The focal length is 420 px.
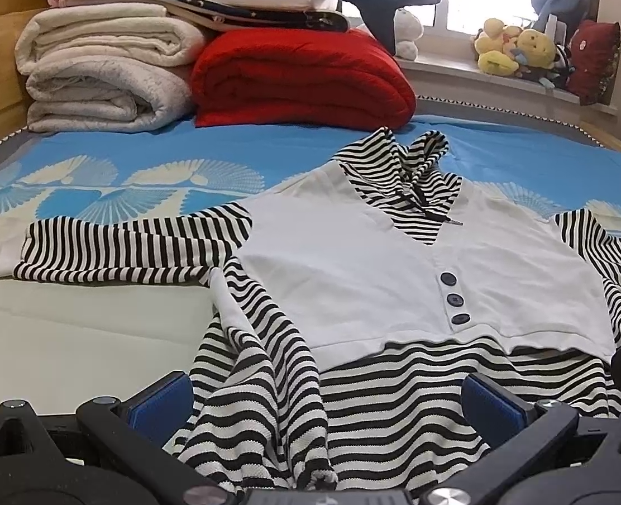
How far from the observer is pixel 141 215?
2.019 ft

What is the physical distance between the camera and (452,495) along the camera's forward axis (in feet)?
0.186

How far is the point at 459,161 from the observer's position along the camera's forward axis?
0.897 meters

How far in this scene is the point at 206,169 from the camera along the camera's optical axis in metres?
0.788

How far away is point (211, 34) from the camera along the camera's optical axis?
1053 millimetres

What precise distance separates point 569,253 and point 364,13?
0.919 metres

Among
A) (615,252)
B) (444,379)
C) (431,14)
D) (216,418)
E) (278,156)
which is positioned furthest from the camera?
(431,14)

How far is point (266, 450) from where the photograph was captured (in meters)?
0.251

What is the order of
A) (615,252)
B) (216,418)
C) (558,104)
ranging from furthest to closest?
1. (558,104)
2. (615,252)
3. (216,418)

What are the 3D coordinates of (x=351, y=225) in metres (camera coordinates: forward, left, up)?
(0.596, -0.059, 0.038)

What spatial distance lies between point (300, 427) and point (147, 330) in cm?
21.7

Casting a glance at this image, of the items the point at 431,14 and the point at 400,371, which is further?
the point at 431,14

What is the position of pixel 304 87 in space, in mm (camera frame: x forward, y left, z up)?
(1007, 19, 421)

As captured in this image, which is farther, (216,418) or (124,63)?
(124,63)

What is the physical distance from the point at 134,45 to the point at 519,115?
1.318m

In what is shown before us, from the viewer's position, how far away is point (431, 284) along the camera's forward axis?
0.479m

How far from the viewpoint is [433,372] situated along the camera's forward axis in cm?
33.9

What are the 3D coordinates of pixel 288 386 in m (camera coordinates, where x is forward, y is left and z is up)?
(0.301, 0.017, -0.100)

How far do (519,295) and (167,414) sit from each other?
45.5 cm

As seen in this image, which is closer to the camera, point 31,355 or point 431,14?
point 31,355

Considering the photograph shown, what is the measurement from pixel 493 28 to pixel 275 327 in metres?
1.709

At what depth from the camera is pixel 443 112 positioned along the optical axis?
1.257m

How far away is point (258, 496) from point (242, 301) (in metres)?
0.361
